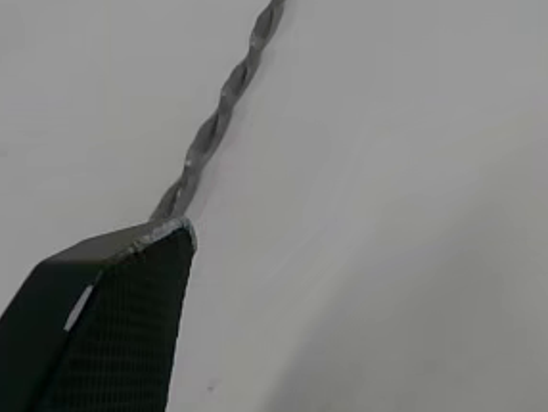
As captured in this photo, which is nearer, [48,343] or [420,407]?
[48,343]

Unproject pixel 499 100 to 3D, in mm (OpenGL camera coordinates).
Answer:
(54, 25, -175)

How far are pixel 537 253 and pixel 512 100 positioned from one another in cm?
4.4

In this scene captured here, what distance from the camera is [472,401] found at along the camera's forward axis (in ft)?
0.433

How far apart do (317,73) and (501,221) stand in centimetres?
6.2

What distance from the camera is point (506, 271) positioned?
146 millimetres

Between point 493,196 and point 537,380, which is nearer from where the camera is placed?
point 537,380

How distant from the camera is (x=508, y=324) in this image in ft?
0.457

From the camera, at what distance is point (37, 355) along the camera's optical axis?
0.219 ft

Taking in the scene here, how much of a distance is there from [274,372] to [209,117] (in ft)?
0.223

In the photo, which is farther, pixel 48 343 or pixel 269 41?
pixel 269 41

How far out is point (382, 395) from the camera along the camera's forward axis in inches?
5.33

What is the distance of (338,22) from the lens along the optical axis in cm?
19.8

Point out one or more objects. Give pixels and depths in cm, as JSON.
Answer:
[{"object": "spoon", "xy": [257, 50], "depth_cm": 19.5}]

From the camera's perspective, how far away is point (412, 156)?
0.168 metres

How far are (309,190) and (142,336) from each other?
0.281ft

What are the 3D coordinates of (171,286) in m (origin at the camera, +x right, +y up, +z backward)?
(-0.013, -0.010, -0.097)

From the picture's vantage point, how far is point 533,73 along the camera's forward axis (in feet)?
0.585
